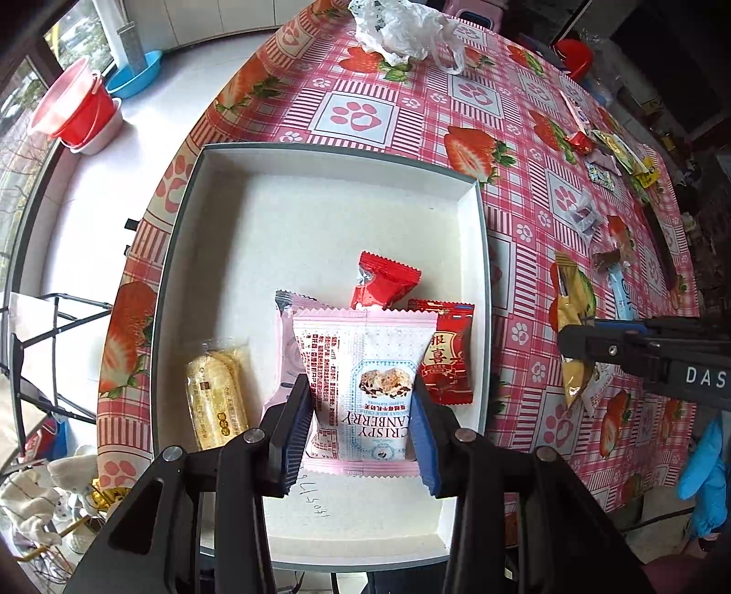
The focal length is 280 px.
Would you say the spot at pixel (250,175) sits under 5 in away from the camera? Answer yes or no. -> No
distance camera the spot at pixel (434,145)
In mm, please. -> Approx. 222 mm
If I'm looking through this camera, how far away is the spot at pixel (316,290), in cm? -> Approx. 18 cm
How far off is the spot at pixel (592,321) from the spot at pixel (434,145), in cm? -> Approx. 24 cm
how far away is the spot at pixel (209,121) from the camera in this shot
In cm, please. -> Approx. 17 cm
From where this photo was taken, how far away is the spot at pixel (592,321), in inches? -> Approx. 9 in
